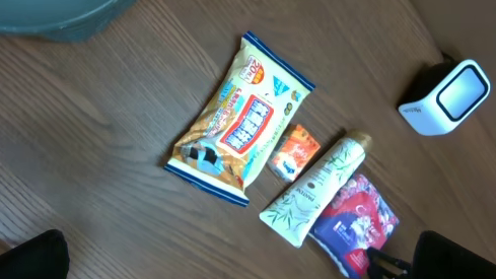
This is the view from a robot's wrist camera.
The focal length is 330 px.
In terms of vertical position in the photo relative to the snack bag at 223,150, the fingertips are further down.
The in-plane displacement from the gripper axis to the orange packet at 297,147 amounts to 0.094 m to the right and 0.167 m down.
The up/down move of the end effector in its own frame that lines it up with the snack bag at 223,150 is 0.154 m down.
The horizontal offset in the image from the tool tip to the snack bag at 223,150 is 0.016 m to the left.
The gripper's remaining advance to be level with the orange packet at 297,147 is 0.366 m.
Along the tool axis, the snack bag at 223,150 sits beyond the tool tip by 0.334 m.
